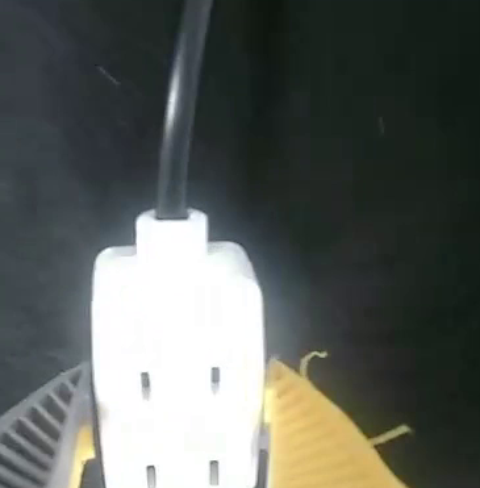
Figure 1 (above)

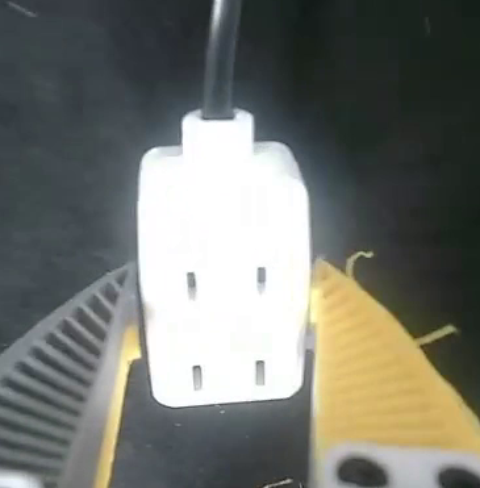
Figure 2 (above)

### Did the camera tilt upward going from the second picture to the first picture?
Yes.

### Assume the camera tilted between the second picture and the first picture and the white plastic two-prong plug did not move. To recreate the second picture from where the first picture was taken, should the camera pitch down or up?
Down.

